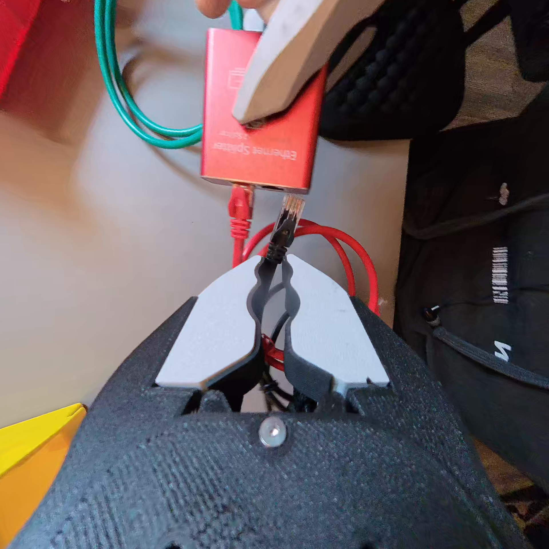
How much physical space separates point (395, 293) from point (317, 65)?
0.787 feet

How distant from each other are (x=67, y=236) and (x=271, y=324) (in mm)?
199

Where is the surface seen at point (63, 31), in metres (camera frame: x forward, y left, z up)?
(0.180, 0.165, 0.190)

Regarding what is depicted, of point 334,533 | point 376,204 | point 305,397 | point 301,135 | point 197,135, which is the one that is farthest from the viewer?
point 376,204

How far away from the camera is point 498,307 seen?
0.206 metres

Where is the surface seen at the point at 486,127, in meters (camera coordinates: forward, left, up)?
(0.260, -0.239, 0.166)

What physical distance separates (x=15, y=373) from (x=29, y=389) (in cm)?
1.8

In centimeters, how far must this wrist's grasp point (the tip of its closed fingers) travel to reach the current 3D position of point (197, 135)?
12.6

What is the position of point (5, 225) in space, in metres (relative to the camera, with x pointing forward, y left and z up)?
(0.187, 0.218, 0.040)

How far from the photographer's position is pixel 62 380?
0.209 meters

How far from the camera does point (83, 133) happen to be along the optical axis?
0.191 metres

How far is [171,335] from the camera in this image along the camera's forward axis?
77 millimetres

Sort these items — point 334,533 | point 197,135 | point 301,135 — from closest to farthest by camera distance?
1. point 334,533
2. point 301,135
3. point 197,135

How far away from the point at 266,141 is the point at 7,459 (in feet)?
0.811

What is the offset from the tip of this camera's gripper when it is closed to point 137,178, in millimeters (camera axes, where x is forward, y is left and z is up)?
(59, 120, 76)

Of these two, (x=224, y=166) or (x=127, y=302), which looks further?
(x=127, y=302)

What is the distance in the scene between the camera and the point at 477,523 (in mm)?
39

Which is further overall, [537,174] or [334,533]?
[537,174]

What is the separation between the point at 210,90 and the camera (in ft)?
0.357

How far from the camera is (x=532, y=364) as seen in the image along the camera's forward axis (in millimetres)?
185

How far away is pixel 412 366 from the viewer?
68mm

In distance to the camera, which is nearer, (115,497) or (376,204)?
(115,497)

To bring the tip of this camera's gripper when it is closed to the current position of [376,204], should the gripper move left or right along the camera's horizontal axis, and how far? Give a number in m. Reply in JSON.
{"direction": "right", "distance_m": 0.111}

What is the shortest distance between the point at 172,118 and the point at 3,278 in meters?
0.195

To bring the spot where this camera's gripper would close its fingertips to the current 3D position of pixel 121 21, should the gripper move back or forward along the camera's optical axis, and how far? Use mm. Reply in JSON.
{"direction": "forward", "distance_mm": 43}

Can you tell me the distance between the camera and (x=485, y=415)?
221 millimetres

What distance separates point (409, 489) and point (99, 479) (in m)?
0.057
